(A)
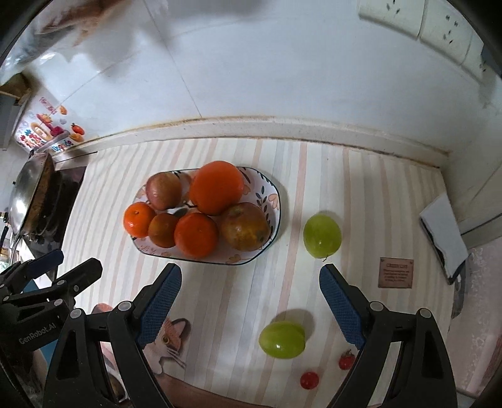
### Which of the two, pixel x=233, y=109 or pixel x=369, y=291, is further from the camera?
pixel x=233, y=109

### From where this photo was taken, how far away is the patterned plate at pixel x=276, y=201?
approx. 0.280m

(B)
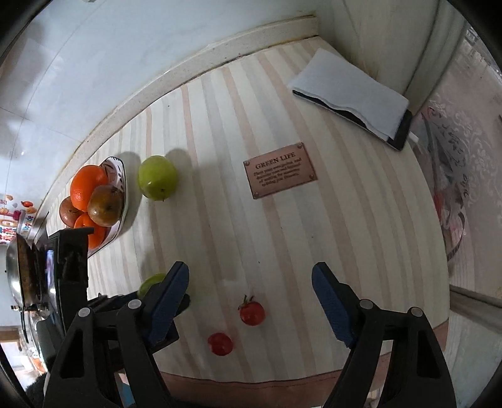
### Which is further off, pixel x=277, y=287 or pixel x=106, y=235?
pixel x=106, y=235

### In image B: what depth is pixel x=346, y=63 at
approx. 0.180m

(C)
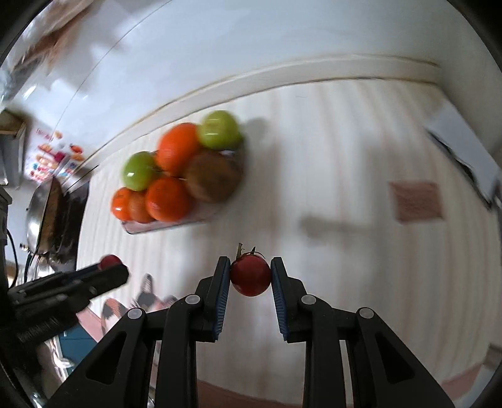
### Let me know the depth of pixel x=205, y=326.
approx. 0.065m

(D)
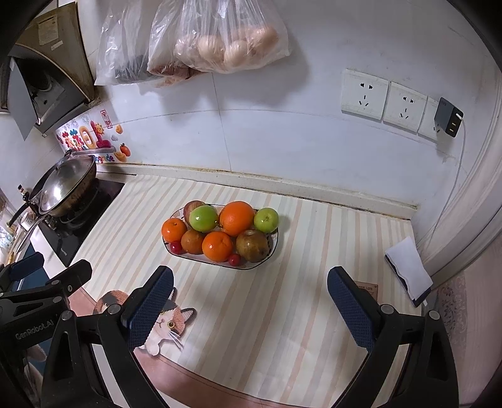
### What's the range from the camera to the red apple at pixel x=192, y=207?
approx. 0.425m

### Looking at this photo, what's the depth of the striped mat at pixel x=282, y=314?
approx. 0.327m

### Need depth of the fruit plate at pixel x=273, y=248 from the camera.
approx. 0.389m

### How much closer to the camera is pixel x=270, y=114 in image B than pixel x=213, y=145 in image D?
0.263m

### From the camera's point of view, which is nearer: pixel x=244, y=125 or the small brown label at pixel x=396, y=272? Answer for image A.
the small brown label at pixel x=396, y=272

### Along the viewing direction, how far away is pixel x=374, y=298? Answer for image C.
approx. 0.158m

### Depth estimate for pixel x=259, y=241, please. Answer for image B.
approx. 0.204m

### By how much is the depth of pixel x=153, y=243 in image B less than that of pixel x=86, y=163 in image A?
0.221m

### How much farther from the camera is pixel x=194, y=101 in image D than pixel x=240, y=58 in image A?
0.176m

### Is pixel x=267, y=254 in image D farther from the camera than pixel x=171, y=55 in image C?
yes

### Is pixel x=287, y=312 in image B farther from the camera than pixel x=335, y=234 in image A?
no

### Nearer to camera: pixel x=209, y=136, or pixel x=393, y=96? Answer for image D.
pixel x=393, y=96

